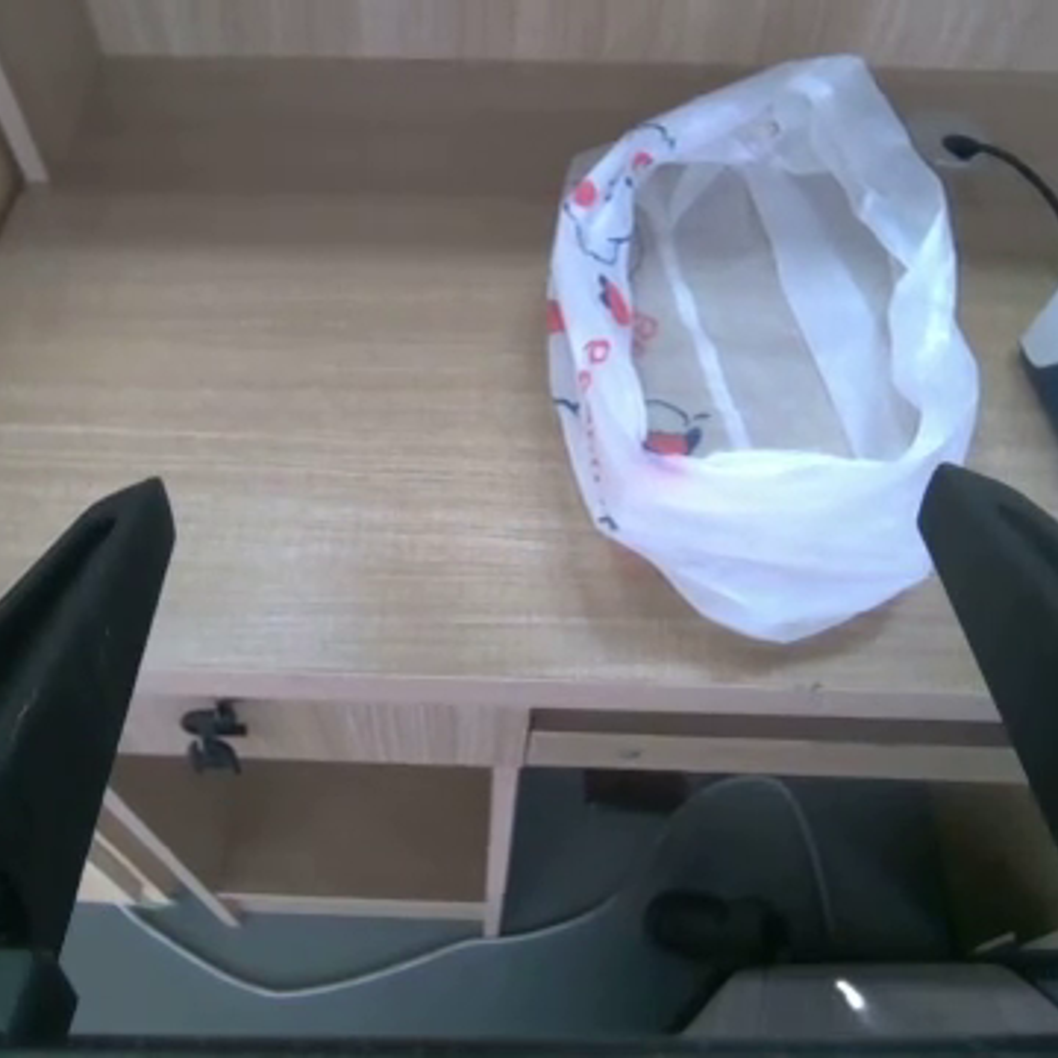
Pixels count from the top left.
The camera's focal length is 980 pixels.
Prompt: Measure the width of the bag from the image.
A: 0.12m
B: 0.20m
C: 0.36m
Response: B: 0.20m

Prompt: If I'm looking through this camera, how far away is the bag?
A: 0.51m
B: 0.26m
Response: A: 0.51m

